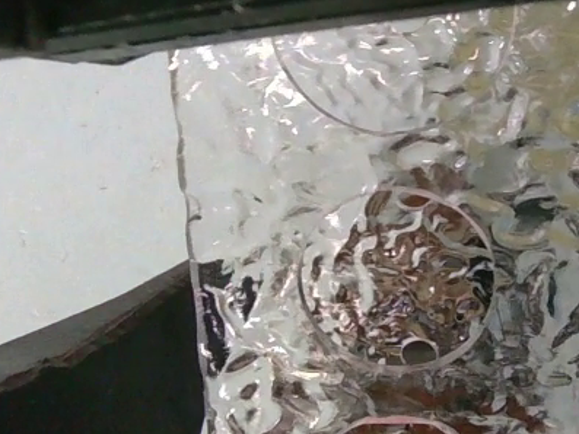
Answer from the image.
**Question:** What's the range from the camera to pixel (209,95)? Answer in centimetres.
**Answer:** 10.6 centimetres

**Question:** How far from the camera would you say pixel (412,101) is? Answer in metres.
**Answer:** 0.097 metres

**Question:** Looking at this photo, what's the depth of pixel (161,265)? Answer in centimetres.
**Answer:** 37.0 centimetres

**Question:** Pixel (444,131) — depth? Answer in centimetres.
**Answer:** 9.8 centimetres

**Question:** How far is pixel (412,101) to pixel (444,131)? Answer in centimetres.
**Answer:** 0.7 centimetres

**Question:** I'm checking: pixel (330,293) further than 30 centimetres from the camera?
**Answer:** No

